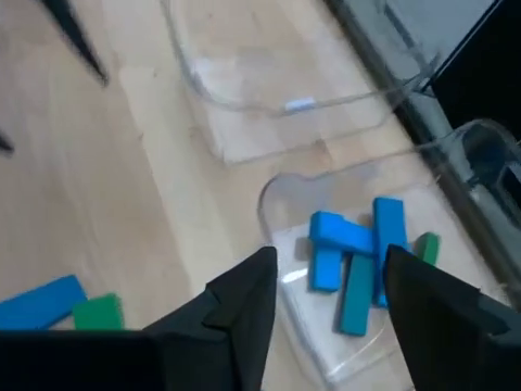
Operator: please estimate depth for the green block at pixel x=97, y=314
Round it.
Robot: 27 cm.
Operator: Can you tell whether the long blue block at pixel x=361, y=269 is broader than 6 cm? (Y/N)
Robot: N.
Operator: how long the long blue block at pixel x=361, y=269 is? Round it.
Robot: 7 cm.
